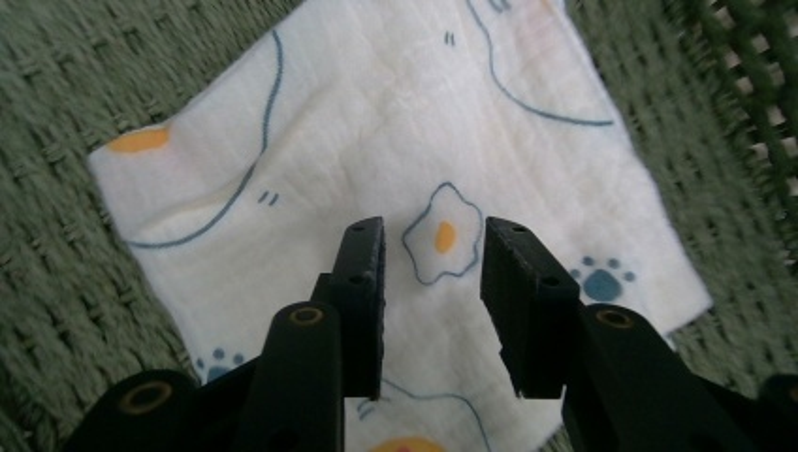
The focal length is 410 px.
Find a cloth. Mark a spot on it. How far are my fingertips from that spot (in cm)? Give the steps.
Where the fingertips would meet: pixel (433, 253), depth ~ 11.4 cm
Cloth: pixel (416, 112), depth ~ 12.2 cm
Forward = object depth - fingertip depth = 12.2 - 11.4 = 0.8 cm
Right of the fingertips ~ -0.4 cm
Down from the fingertips ~ -4.2 cm
Distance = sqrt(forward**2 + right**2 + down**2) = sqrt(0.8**2 + (-0.4)**2 + (-4.2)**2) = 4.3 cm
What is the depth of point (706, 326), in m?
0.150
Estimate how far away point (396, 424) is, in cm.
13.4
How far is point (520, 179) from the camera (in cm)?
13.1
